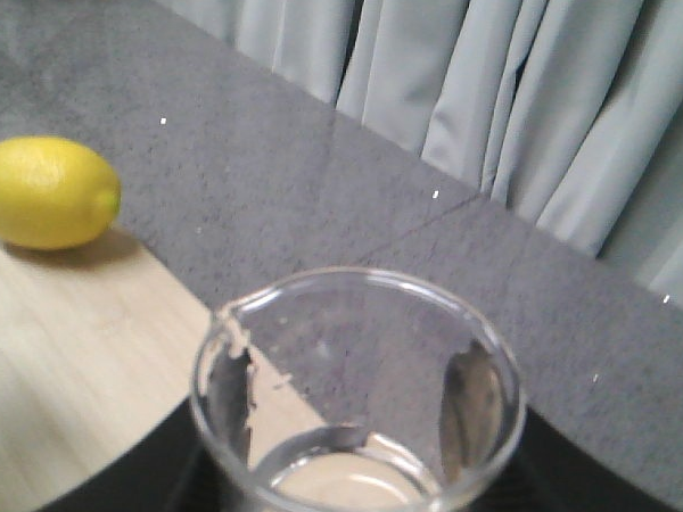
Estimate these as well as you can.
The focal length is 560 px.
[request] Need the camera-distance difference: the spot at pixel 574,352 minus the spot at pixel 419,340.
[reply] 297 mm
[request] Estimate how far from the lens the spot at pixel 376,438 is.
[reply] 115 mm
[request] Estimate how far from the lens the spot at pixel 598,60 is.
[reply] 452 mm
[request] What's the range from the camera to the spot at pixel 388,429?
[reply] 108 mm
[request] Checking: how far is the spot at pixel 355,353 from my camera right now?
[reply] 105 mm
